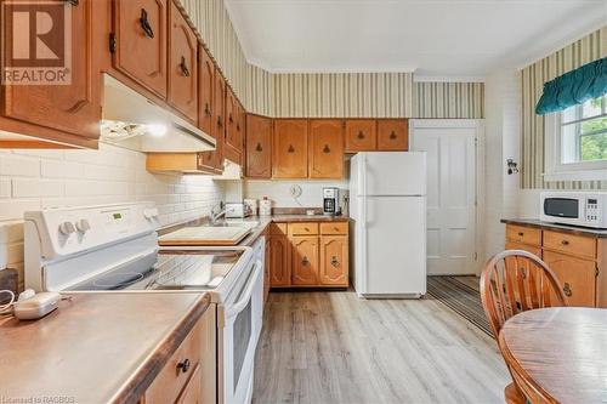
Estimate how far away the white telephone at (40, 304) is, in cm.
82.8
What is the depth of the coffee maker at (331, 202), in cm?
424.2
